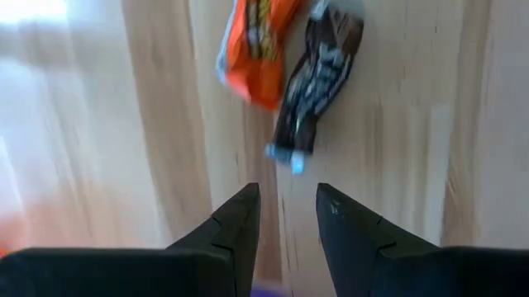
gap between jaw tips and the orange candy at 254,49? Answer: approx. 7 centimeters
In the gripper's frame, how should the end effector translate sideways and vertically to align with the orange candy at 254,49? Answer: 2 centimeters to the left, 6 centimeters up
